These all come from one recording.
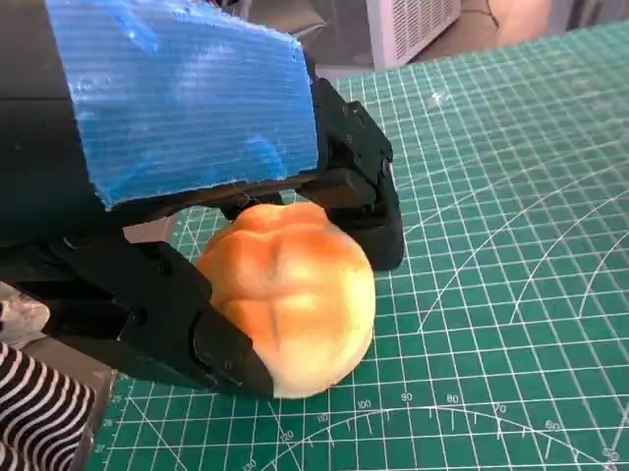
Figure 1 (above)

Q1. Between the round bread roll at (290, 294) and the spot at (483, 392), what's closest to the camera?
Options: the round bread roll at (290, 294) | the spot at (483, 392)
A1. the round bread roll at (290, 294)

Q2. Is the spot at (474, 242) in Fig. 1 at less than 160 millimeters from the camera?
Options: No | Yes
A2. No

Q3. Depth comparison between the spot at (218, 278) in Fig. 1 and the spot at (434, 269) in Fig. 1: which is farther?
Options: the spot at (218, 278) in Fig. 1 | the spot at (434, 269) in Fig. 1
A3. the spot at (434, 269) in Fig. 1

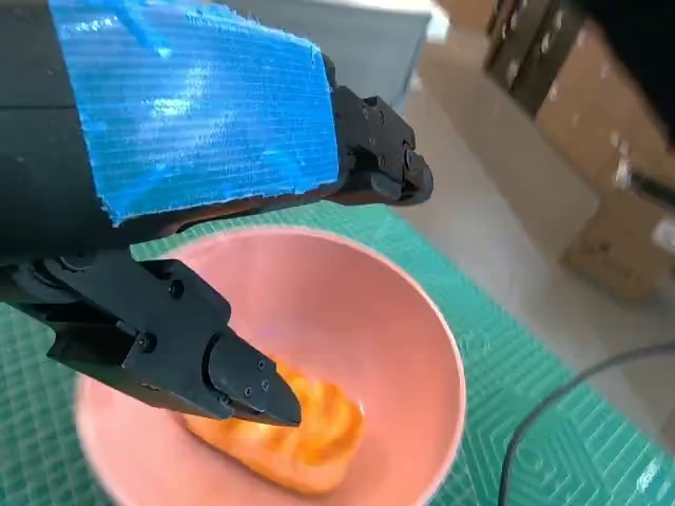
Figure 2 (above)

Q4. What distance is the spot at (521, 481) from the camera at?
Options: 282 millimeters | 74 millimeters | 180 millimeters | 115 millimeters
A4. 282 millimeters

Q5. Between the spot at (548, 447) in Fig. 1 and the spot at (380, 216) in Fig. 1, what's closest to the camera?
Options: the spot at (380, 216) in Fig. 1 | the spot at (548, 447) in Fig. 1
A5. the spot at (380, 216) in Fig. 1

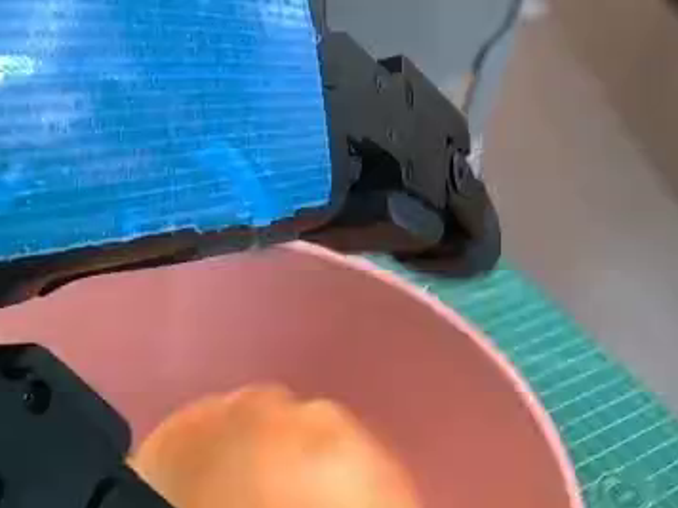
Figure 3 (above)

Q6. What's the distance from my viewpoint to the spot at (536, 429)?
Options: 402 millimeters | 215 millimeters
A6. 215 millimeters

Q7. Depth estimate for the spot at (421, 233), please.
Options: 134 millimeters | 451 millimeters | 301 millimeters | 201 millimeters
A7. 134 millimeters

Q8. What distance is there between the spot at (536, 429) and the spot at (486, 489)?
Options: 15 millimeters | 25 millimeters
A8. 25 millimeters

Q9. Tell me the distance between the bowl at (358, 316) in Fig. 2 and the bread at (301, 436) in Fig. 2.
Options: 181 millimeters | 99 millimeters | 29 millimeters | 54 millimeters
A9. 99 millimeters

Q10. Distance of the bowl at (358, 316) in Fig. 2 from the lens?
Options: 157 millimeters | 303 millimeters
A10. 303 millimeters

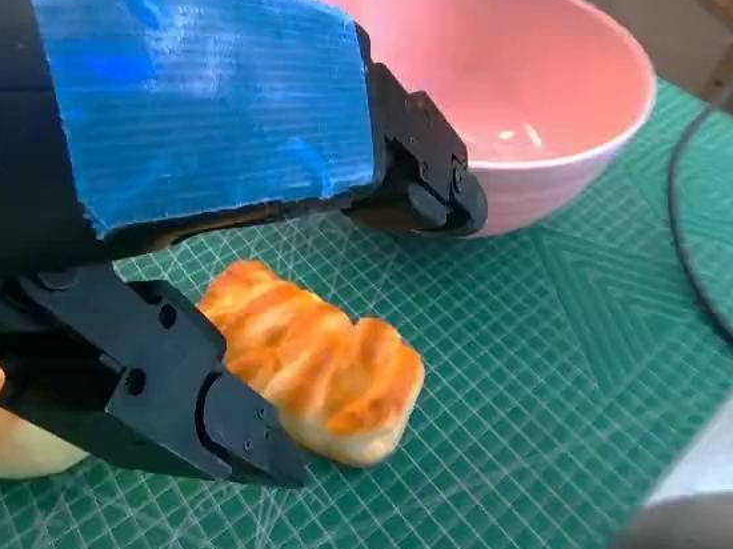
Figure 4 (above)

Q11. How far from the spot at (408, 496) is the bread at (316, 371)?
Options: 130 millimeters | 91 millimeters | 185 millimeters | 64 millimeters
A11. 64 millimeters

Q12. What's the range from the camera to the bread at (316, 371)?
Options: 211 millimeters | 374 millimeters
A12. 211 millimeters

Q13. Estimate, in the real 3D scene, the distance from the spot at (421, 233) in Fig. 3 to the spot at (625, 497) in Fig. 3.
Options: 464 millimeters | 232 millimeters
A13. 232 millimeters

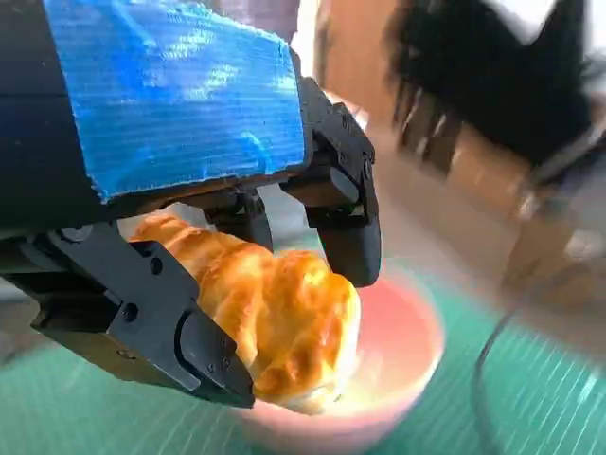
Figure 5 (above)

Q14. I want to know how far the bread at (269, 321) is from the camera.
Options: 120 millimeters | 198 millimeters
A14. 120 millimeters

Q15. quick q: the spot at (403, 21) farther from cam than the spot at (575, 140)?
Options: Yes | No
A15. Yes

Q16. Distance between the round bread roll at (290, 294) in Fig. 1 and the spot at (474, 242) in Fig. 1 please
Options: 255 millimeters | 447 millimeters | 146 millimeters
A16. 146 millimeters

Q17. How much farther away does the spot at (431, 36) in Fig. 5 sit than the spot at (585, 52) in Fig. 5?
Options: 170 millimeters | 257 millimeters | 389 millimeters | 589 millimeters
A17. 257 millimeters

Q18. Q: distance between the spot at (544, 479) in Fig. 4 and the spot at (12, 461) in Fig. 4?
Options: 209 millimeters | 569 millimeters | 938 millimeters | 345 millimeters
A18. 209 millimeters

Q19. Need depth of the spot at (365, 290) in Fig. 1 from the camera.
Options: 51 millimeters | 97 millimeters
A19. 97 millimeters

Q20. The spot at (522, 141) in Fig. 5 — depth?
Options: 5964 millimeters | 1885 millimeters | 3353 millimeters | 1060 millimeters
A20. 1060 millimeters

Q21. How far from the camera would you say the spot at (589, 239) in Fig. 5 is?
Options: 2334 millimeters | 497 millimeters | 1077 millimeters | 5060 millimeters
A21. 1077 millimeters

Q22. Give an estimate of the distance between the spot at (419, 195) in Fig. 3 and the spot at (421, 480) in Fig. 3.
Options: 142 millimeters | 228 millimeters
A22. 142 millimeters

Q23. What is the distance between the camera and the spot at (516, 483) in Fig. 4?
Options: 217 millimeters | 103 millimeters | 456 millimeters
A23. 217 millimeters

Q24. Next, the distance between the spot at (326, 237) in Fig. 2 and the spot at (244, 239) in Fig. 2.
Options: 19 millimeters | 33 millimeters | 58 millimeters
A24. 58 millimeters

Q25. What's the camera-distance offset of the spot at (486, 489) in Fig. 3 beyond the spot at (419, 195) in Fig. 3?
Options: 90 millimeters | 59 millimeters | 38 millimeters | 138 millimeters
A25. 90 millimeters

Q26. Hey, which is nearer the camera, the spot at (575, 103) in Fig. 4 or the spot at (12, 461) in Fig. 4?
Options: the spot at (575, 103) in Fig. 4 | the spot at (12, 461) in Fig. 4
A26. the spot at (12, 461) in Fig. 4

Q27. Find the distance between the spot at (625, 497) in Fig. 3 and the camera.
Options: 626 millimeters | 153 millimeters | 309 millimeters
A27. 309 millimeters

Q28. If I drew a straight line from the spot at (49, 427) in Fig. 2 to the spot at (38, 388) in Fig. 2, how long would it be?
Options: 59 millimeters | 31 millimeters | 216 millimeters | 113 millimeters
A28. 31 millimeters

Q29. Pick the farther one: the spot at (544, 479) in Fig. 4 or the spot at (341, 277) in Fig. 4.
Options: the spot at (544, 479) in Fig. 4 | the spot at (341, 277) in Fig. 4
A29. the spot at (341, 277) in Fig. 4

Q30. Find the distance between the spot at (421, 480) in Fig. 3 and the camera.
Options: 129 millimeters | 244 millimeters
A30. 244 millimeters

